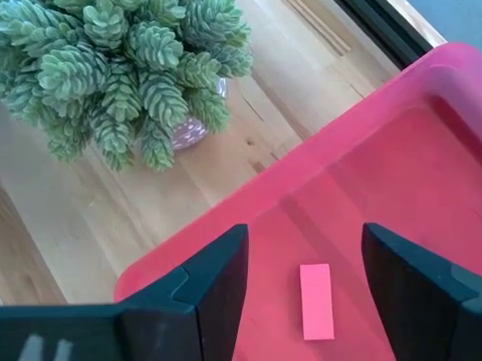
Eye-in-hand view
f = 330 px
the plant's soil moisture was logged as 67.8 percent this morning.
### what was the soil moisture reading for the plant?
the plant's soil moisture was 67.8 percent.

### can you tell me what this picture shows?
an open dark gripper is over a pinkish-red tray with a small pink block in it, next to a green succulent-like plant on a wooden surface.

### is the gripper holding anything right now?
no, the gripper is open and isn't holding anything.

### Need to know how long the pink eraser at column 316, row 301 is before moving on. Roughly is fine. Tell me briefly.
About 5 cm, I think.

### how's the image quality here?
evenly lit but a bit soft

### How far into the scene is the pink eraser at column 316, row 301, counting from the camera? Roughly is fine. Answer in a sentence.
The pink eraser at column 316, row 301 sits about 23 cm away.

